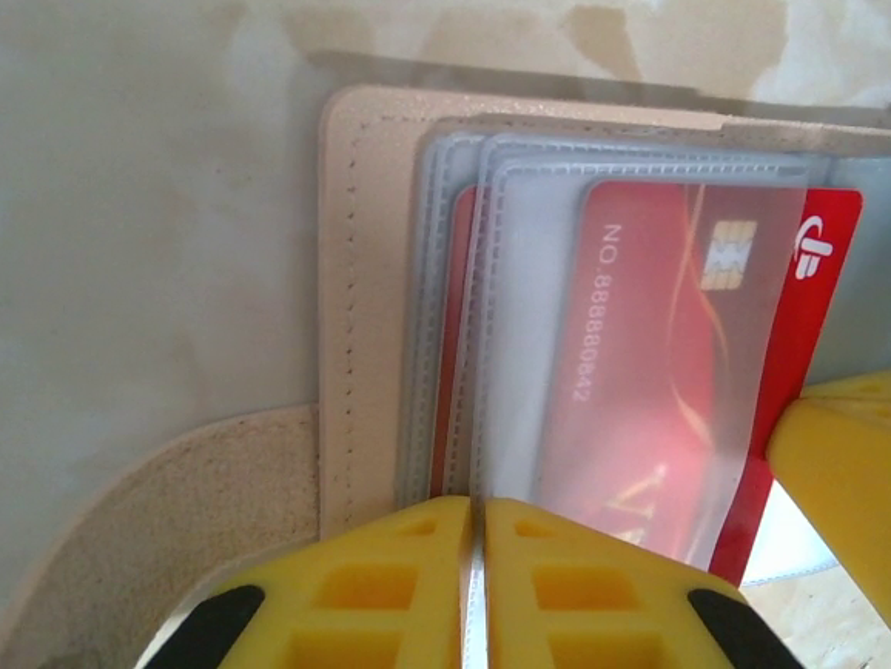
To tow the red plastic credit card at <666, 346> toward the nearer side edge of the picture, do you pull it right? yes
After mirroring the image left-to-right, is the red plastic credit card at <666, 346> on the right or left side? left
